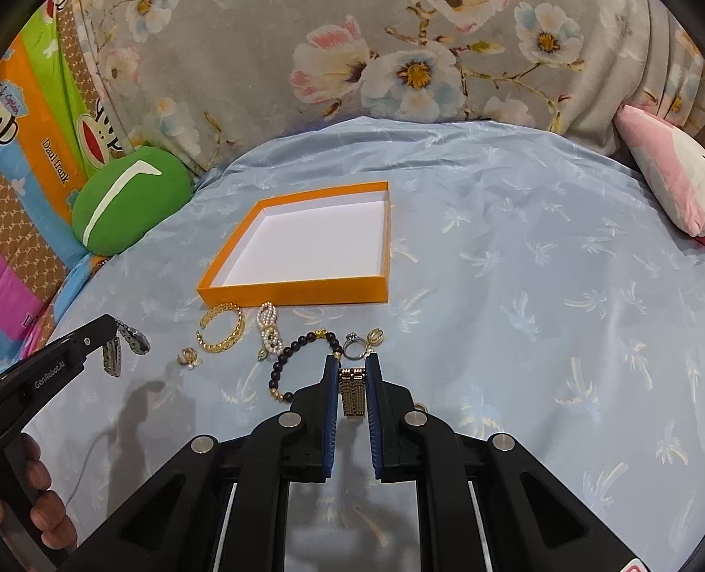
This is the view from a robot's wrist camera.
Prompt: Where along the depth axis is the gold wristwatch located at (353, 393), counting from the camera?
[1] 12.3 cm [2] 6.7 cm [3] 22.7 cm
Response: 1

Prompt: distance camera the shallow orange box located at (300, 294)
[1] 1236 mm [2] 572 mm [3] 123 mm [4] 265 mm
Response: 4

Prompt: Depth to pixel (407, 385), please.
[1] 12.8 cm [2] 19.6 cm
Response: 2

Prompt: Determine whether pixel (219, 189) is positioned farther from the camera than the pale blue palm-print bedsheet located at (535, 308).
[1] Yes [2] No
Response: 1

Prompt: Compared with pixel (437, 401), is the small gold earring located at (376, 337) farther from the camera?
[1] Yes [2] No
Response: 1

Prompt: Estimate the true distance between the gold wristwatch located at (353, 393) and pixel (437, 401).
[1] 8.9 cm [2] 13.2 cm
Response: 1

